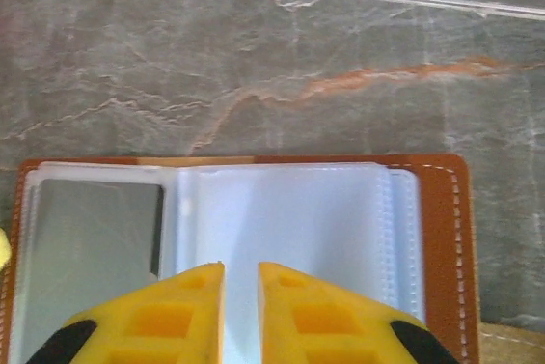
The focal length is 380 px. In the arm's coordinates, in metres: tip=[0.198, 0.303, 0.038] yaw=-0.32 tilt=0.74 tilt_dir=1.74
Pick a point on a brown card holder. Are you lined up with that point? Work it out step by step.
Brown card holder: at (452, 308)
Spot straight below the gripper: (272, 267)
Gap right in the picture ≈ 0.047 m
Gap up in the picture ≈ -0.006 m
Picture right, in the arm's axes = (cos(yaw), sin(yaw)) = (cos(-0.32), sin(-0.32)) = (0.949, -0.315)
Picture up, in the arm's axes = (-sin(yaw), cos(yaw)) = (0.315, 0.949)
Move = gap right · picture right + gap up · picture up = 0.047 · (0.949, -0.315) + (-0.006) · (0.315, 0.949) = (0.043, -0.020) m
New position = tip + move = (0.198, 0.303) + (0.043, -0.020) = (0.241, 0.283) m
Length of the move = √(0.043² + (-0.020)²) = 0.047 m
Lined up (within 0.02 m)? 0.047 ≥ 0.02, so no
